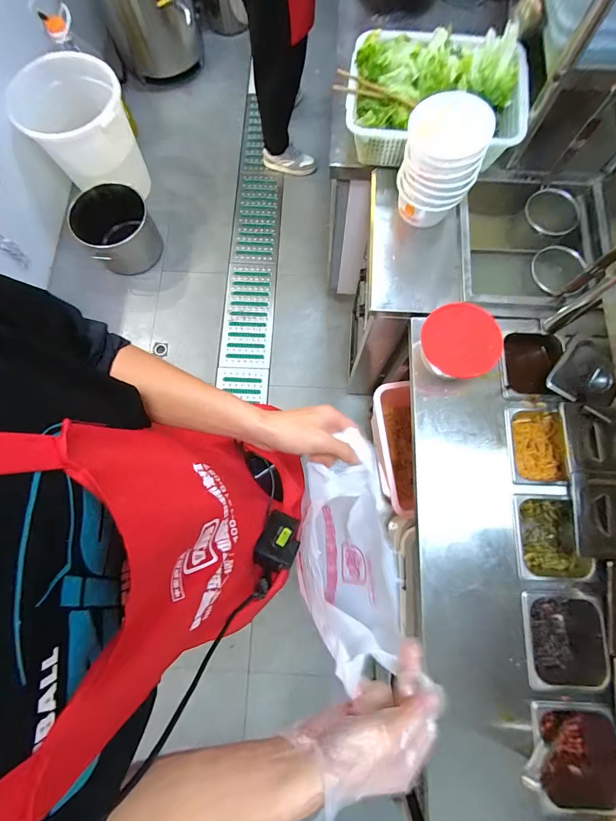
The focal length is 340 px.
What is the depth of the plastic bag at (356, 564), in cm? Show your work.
Opposite edges: (349, 428), (390, 673)
Physical span ≈ 38.2 cm
Span in pixels = √((390 - 349)² + (673 - 428)²) = 248 px
Depth = focal length × physical span / span in pixels = 340 × 38.2 / 248 = 52.4 cm
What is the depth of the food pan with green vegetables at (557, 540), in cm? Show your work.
Opposite edges: (554, 497), (554, 580)
Physical span ≈ 18.2 cm
Span in pixels = 580 - 497 = 83 px
Depth = focal length × physical span / span in pixels = 340 × 18.2 / 83 = 74.6 cm
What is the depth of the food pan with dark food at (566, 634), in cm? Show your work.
Opposite edges: (564, 589), (564, 691)
Physical span ≈ 20.8 cm
Span in pixels = 691 - 589 = 102 px
Depth = focal length × physical span / span in pixels = 340 × 20.8 / 102 = 69.3 cm
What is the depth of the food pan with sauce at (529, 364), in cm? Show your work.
Opposite edges: (533, 333), (533, 395)
Physical span ≈ 15.2 cm
Span in pixels = 395 - 333 = 62 px
Depth = focal length × physical span / span in pixels = 340 × 15.2 / 62 = 83.4 cm
